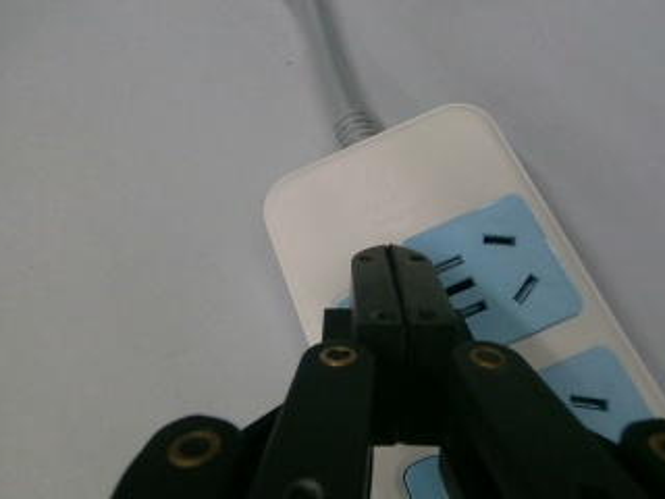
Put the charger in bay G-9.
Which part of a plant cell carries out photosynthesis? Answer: The chloroplast
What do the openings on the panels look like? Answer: They are narrow dark slots set at different angles.
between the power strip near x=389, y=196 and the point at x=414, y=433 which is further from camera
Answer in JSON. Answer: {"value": "power strip near x=389, y=196"}
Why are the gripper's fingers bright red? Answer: They aren't red; they're black.
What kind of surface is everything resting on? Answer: A plain, light grey surface
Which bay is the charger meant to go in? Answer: The charger is meant to go in bay G-9.
